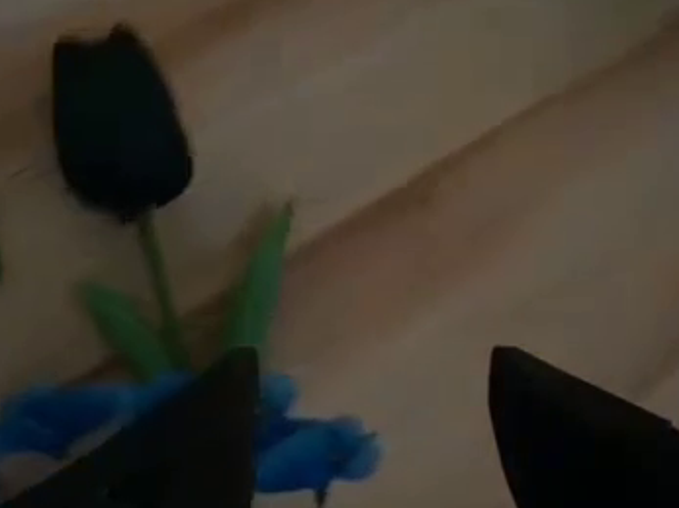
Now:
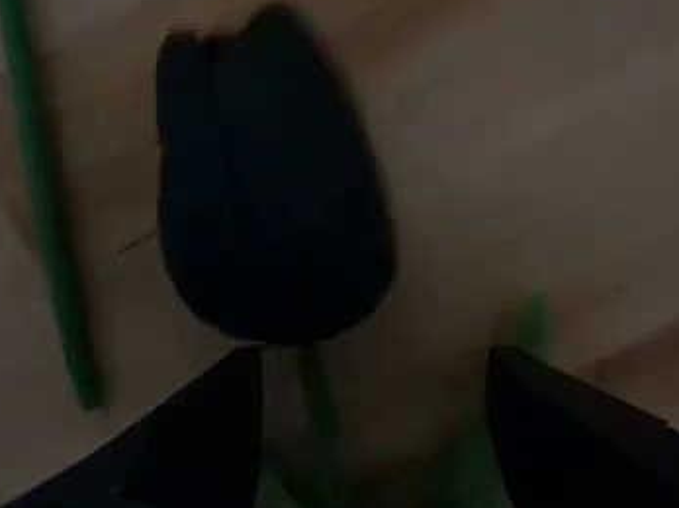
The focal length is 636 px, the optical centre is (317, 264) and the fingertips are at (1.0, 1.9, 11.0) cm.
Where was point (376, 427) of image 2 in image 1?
[184, 286]
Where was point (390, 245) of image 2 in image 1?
[189, 165]
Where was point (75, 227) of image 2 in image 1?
out of view
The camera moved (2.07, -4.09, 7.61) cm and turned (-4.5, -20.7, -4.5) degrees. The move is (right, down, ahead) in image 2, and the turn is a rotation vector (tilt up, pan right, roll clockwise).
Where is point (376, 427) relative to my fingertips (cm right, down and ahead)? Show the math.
Same point in image 1: (184, 286)
Lens distortion: small
Corrected for the turn = (184, 286) rotated by (4.5, 20.7, 4.5) degrees = (417, 234)
Shift in y = 234 - 427 = -193 px
Pixels from centre = 234 - 264 = -30 px
Depth = (focal length * move down - pixels from centre * move ahead) / shift = (636 * (-4.09) - (-30) * 7.61) / (-193) = (-2601.24 - (-228.3)) / (-193) = -2372.94 / (-193) = 12.3 cm
Right of the camera = (x - centre x) * depth / focal length = (376 - 317) * 12.3 / 636 = 1.1 cm
Down from the camera = (y - centre y) * depth / focal length = (427 - 264) * 12.3 / 636 = 3.2 cm
Offset = (right, down, depth) - fingertips = (1.1, 3.2, 12.3) - (1.0, 1.9, 11.0) = (0.1, 1.3, 1.3) cm
If I closed now, would that point be between the fingertips? maybe
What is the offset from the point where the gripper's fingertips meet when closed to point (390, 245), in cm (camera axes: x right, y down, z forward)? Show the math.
Same point in image 1: (189, 165)
Lens distortion: small
Corrected for the turn = (189, 165) rotated by (4.5, 20.7, 4.5) degrees = (431, 112)
Shift in y = 112 - 245 = -133 px
Pixels from centre = 112 - 264 = -152 px
Depth = (focal length * move down - pixels from centre * move ahead) / shift = (636 * (-4.09) - (-152) * 7.61) / (-133) = (-2601.24 - (-1156.72)) / (-133) = -1444.52 / (-133) = 10.9 cm
Right of the camera = (x - centre x) * depth / focal length = (390 - 317) * 10.9 / 636 = 1.3 cm
Down from the camera = (y - centre y) * depth / focal length = (245 - 264) * 10.9 / 636 = -0.3 cm
Offset = (right, down, depth) - fingertips = (1.3, -0.3, 10.9) - (1.0, 1.9, 11.0) = (0.3, -2.2, -0.1) cm
If I closed now, would that point be between the fingertips? no
